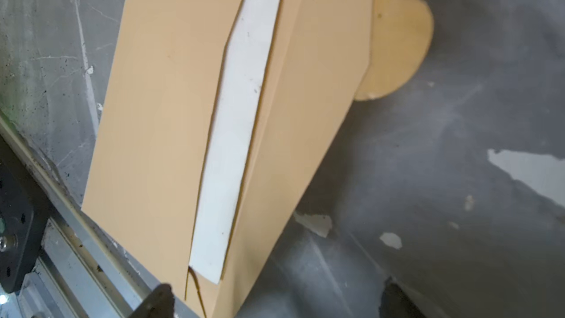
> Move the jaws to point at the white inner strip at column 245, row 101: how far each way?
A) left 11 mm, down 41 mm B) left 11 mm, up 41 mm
B
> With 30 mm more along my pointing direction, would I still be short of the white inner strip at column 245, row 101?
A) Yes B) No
A
